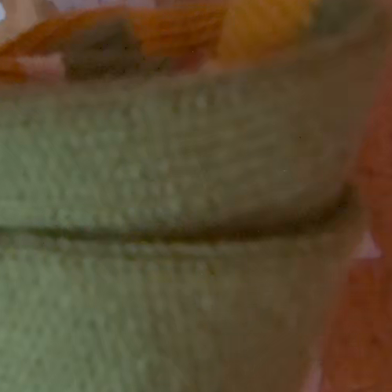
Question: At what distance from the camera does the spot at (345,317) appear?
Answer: ~9.8 centimeters

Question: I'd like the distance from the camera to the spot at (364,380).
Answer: ~10.1 centimeters

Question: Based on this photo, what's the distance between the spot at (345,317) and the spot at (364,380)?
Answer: ~1.1 centimeters

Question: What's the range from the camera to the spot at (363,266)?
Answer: ~9.5 centimeters

